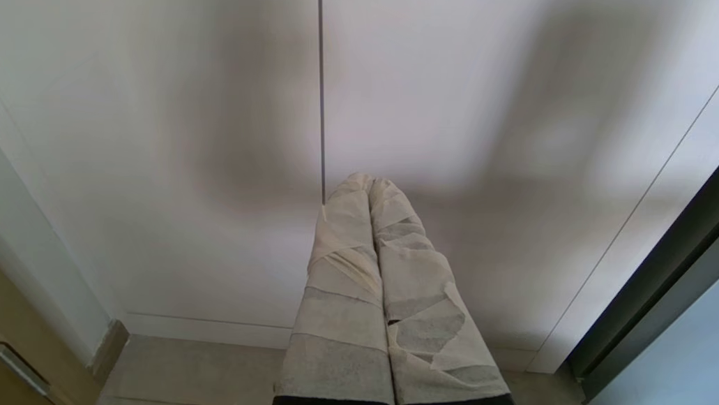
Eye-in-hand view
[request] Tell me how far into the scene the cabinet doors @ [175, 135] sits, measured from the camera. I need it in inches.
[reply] 25.6
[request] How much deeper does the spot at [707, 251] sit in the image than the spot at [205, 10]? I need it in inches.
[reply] 7.4
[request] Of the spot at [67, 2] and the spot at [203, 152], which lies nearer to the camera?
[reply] spot at [67, 2]
